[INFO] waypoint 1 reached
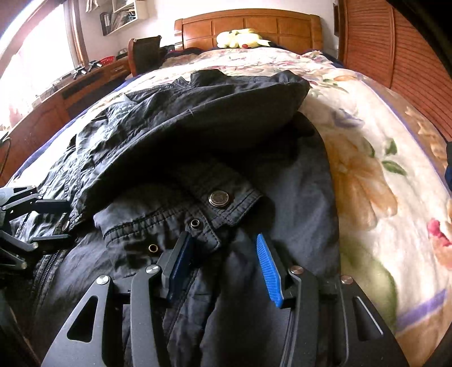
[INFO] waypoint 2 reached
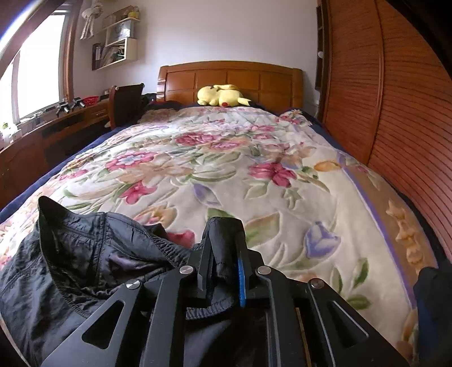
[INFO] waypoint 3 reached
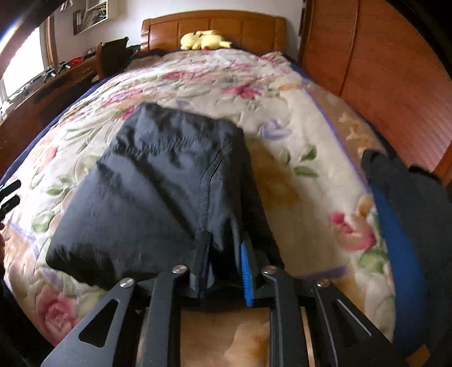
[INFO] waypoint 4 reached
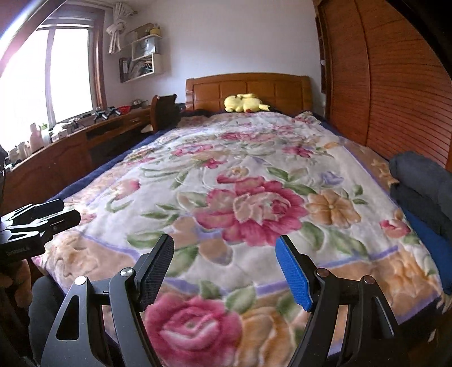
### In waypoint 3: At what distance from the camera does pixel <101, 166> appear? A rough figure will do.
The depth is 23 cm.

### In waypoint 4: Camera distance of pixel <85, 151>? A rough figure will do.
It's 103 cm away.

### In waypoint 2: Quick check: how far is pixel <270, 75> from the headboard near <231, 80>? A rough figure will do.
I'd say 36 cm.

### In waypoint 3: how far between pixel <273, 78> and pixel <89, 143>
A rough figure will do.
About 79 cm.

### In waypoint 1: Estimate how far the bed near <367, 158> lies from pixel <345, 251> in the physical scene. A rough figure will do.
approx 15 cm

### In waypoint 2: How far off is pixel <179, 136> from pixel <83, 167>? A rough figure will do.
The distance is about 55 cm.

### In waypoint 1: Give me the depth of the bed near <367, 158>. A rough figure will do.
The bed near <367, 158> sits about 18 cm away.

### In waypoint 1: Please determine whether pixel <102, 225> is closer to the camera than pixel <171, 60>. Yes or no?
yes

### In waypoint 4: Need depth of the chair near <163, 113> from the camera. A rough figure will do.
Maybe 144 cm.

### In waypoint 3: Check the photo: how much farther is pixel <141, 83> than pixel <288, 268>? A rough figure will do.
Close to 54 cm.

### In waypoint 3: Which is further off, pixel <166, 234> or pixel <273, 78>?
The more distant is pixel <273, 78>.

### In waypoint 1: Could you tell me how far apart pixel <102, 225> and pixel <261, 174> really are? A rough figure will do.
About 14 cm, straight-line.

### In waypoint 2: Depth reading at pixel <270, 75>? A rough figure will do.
Maybe 132 cm.

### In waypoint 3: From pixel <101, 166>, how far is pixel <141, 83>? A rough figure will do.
Close to 82 cm.

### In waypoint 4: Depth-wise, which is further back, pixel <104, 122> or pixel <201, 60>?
Pixel <201, 60>, I'd say.

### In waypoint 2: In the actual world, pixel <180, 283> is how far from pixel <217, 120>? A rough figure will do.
About 122 cm apart.

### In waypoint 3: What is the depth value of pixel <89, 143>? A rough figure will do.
The depth is 42 cm.

